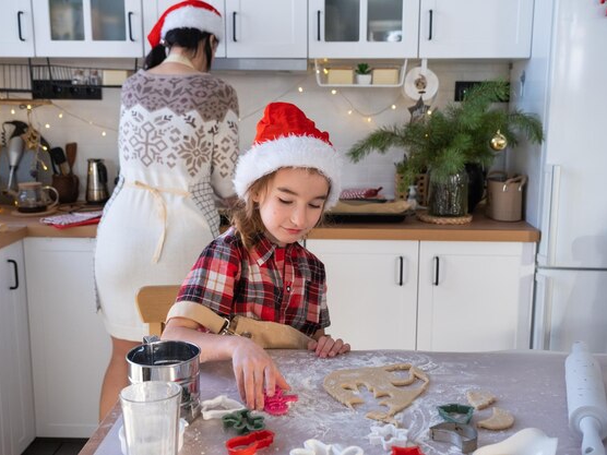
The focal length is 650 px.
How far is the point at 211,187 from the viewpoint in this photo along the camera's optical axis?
2092 mm

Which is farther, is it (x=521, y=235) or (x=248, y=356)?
(x=521, y=235)

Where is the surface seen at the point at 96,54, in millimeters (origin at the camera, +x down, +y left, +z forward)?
(-692, 824, 2609)

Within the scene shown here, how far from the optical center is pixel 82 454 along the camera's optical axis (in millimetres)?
872

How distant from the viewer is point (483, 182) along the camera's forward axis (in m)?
2.71

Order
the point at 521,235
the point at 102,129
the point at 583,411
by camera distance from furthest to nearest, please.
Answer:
the point at 102,129 > the point at 521,235 > the point at 583,411

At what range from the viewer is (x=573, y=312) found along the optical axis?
7.78 feet

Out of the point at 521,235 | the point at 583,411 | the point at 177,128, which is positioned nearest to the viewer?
the point at 583,411

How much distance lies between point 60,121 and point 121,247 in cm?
122

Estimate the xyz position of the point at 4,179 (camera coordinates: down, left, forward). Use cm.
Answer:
(-21, 130, 287)

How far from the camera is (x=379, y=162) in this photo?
9.57ft

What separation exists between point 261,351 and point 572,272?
5.51 feet

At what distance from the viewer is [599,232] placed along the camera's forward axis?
2.32 meters

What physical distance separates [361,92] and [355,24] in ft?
1.26

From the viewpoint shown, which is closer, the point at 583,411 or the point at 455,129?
the point at 583,411

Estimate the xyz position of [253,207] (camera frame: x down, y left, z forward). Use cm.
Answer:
(-4, 11, 143)

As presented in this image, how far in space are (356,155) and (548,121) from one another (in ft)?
2.40

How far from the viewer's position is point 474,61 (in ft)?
9.22

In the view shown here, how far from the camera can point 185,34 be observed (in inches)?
80.3

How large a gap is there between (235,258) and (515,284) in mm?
1409

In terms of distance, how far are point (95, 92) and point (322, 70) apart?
1.01 meters

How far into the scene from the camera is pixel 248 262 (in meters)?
1.39

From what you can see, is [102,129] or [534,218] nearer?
[534,218]
